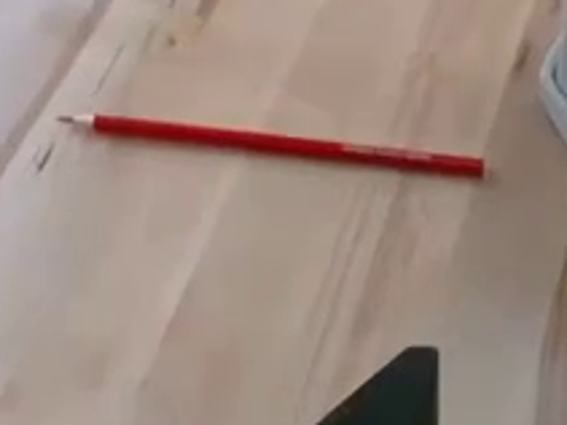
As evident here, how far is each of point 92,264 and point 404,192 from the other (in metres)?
0.12

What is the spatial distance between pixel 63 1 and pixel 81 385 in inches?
7.04

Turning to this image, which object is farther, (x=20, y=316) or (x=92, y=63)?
(x=92, y=63)

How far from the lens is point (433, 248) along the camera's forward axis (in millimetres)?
336

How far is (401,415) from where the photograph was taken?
83 millimetres

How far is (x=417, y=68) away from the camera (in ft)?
1.24

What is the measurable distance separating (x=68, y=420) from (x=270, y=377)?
70 mm

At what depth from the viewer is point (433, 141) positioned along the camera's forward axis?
35.9 cm

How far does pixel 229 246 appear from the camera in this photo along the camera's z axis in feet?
1.14

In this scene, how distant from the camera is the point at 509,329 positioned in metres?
0.32

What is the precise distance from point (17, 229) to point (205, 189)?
0.07 meters

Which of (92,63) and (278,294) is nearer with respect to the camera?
(278,294)

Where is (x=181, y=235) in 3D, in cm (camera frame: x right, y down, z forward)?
(-3.7, 0.9, 35.1)

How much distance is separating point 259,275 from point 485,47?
144 mm

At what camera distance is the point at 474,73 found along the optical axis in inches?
14.71

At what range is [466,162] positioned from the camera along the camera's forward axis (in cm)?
34.9

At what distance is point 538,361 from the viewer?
309 mm

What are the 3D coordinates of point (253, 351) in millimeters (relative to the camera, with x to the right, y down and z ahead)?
(-9, 51, 325)

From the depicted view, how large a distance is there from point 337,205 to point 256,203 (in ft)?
0.10

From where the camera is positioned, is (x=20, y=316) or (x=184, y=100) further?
(x=184, y=100)

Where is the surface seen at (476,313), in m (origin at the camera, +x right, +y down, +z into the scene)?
(0.073, 0.038, 0.322)
